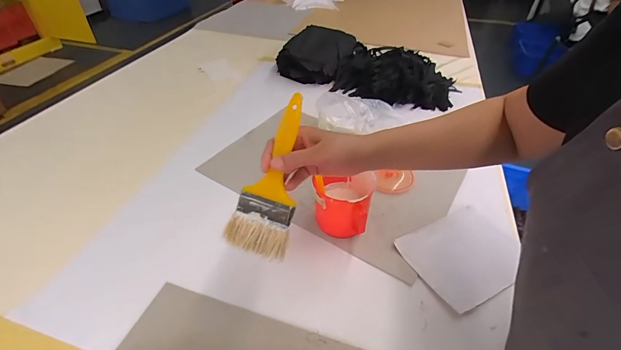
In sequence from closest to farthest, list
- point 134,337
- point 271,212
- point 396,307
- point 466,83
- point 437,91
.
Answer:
point 271,212 → point 134,337 → point 396,307 → point 437,91 → point 466,83

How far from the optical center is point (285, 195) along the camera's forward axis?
0.38 metres

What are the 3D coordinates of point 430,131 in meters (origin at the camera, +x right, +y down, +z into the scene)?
(0.153, -0.056, 0.413)

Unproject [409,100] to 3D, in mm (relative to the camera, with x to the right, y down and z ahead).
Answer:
(315, -237, 1022)

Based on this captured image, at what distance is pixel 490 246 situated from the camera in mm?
671

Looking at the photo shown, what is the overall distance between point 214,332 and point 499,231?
1.917 ft

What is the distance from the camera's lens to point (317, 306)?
537mm

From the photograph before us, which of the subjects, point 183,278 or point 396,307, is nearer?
point 396,307

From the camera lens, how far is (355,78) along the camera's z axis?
108.9 centimetres

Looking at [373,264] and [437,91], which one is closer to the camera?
[373,264]

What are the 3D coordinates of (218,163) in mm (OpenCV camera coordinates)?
(-221, -27, 771)

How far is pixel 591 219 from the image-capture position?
0.688 ft

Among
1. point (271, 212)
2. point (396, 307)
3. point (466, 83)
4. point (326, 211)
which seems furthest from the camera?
point (466, 83)

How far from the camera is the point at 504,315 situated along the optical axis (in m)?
0.50

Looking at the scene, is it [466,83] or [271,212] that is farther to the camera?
[466,83]

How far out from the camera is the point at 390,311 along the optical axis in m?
0.53

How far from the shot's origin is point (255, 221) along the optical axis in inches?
15.12

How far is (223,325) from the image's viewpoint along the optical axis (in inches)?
19.64

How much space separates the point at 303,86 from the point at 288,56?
0.11 m

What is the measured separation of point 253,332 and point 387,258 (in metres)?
0.27

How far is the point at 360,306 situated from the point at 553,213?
1.179ft

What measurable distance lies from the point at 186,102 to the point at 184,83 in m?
0.09

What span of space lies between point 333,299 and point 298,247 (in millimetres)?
113
